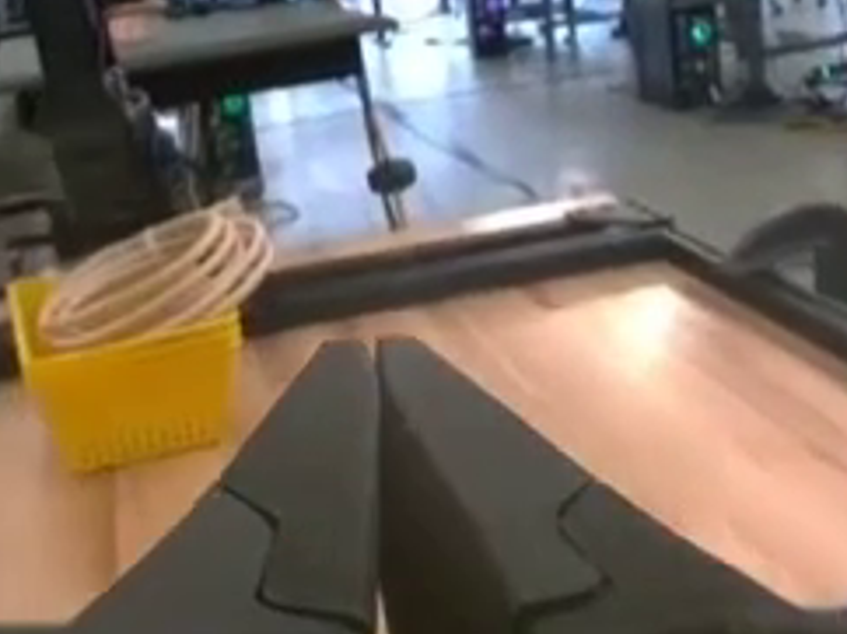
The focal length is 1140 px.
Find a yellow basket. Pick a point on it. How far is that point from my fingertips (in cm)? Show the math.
Where the fingertips would meet: pixel (376, 389), depth ~ 10.9 cm
Yellow basket: pixel (131, 397), depth ~ 59.5 cm
Ahead = object depth - fingertip depth = 59.5 - 10.9 = 48.6 cm
Right of the fingertips ~ -8.1 cm
Down from the fingertips ~ 8.7 cm
Distance = sqrt(ahead**2 + right**2 + down**2) = sqrt(48.6**2 + (-8.1)**2 + 8.7**2) = 50.0 cm
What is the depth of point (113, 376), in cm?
59.0
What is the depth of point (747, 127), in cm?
475.9
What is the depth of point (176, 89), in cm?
138.6
